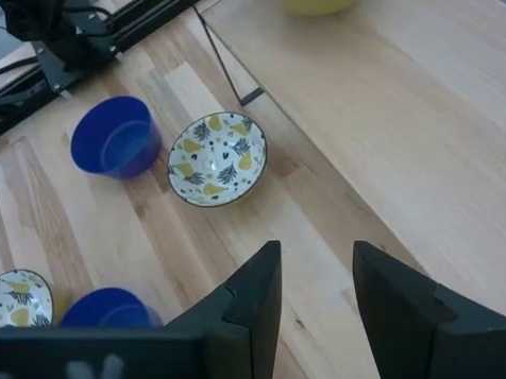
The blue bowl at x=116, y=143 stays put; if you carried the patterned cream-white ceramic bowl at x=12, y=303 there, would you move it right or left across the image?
right
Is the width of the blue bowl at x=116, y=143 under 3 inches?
No
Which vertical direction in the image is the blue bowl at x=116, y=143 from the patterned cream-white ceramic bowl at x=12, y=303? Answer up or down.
up
